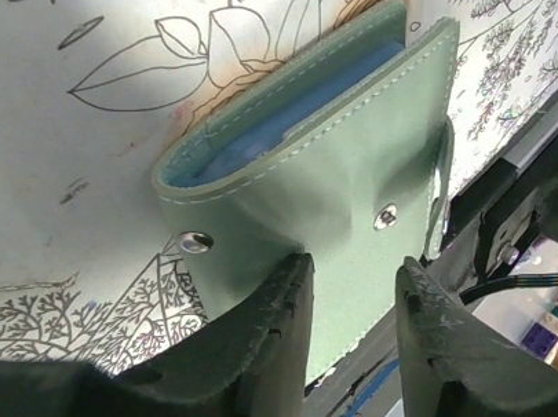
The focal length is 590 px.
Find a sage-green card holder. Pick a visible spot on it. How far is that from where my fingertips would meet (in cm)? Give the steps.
Where the fingertips would meet: pixel (349, 267), depth ≈ 14.9 cm
Sage-green card holder: pixel (336, 198), depth ≈ 14.1 cm
Forward = object depth - fingertip depth = 14.1 - 14.9 = -0.8 cm
Right of the fingertips ≈ -0.3 cm
Down from the fingertips ≈ -1.7 cm
Distance = √(forward² + right² + down²) = √((-0.8)² + (-0.3)² + (-1.7)²) = 1.9 cm
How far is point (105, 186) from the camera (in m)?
0.10
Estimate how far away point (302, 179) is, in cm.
12.6
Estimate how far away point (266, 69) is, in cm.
12.1
